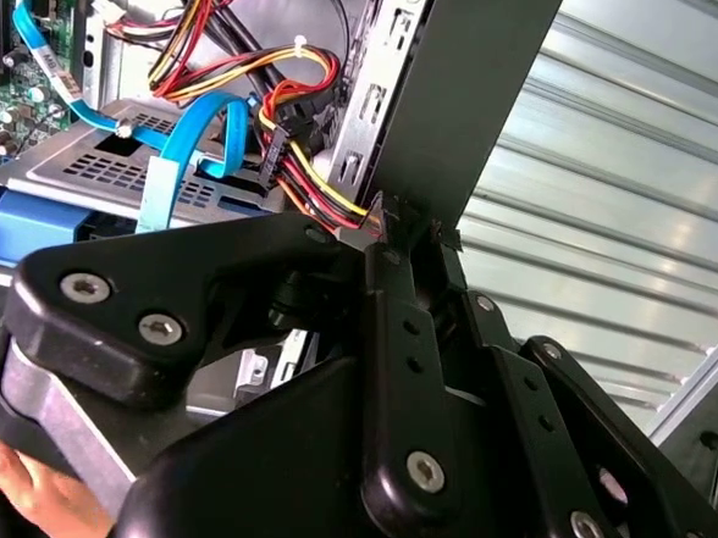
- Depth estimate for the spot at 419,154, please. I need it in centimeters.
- 15.8 centimeters
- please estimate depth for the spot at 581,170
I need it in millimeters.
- 352 millimeters
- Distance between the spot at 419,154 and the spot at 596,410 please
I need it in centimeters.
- 9.4 centimeters
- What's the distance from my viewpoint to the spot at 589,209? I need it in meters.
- 0.369 meters
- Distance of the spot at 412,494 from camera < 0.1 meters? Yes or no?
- yes
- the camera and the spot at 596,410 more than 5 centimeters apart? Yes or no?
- yes
